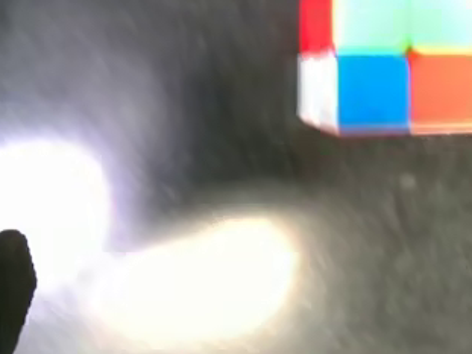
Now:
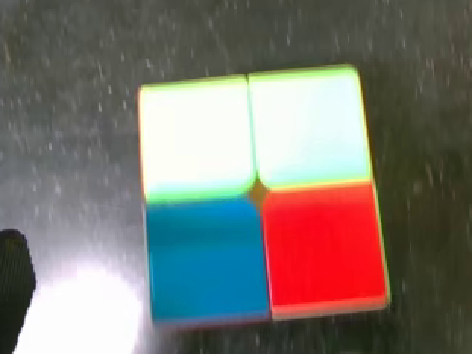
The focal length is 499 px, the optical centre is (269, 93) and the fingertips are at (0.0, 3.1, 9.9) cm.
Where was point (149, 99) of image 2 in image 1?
out of view
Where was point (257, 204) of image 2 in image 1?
[407, 58]
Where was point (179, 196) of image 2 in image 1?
[356, 47]
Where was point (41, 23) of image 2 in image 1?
out of view
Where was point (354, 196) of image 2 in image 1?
[468, 62]
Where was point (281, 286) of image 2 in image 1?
[417, 111]
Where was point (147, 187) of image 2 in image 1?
[336, 38]
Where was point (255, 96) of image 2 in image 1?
out of view
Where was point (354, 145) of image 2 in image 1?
out of view
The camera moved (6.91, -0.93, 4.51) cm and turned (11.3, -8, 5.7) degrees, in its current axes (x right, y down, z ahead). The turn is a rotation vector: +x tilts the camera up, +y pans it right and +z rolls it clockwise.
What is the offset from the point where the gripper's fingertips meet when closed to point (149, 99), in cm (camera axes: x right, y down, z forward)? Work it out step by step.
In image 1: out of view, so can't triangulate
Depth by eye ≈ 11.2 cm
Right of the camera = (x - centre x) · depth / focal length = (149 - 269) · 11.2 / 499 = -2.7 cm
Down from the camera = (y - centre y) · depth / focal length = (99 - 93) · 11.2 / 499 = 0.1 cm
From the fingertips = (right, down, depth) - fingertips = (-2.7, 0.1, 11.2) - (0.0, 3.1, 9.9) = (-2.7, -3.0, 1.3) cm
Would closing now pinch that exact spot? no
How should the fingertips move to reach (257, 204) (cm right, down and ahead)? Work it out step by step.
In image 1: (407, 58)
Lens distortion: small
With the camera's turn undone = (407, 58) rotated by (-11.3, 8, -5.7) degrees = (487, 140)
Disparity in x = 487 - 257 = 230 px
Pixels from centre = 487 - 269 = 218 px
Depth = (focal length · move right - pixels from centre · move ahead) / disparity = (499 · 6.91 - 218 · 4.51) / 230 = (3448.09 - 983.18) / 230 = 2464.91 / 230 = 10.7 cm
Right of the camera = (x - centre x) · depth / focal length = (257 - 269) · 10.7 / 499 = -0.3 cm
Down from the camera = (y - centre y) · depth / focal length = (204 - 93) · 10.7 / 499 = 2.4 cm
From the fingertips = (right, down, depth) - fingertips = (-0.3, 2.4, 10.7) - (0.0, 3.1, 9.9) = (-0.3, -0.7, 0.8) cm
Would closing now pinch that exact spot? maybe
